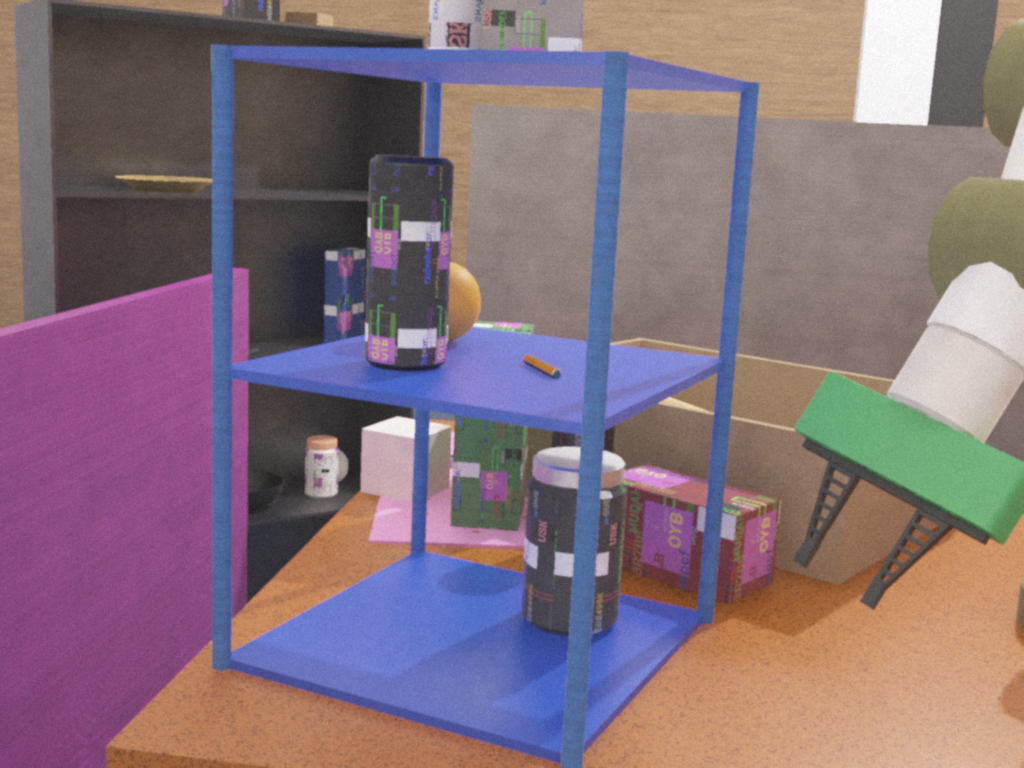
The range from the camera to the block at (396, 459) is 1.168 metres.
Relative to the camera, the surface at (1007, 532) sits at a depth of 0.698 metres.
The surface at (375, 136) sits 2.289 metres from the camera.
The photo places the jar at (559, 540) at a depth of 0.843 metres.
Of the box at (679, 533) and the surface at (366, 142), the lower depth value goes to the box at (679, 533).
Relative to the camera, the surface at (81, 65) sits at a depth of 2.008 metres.
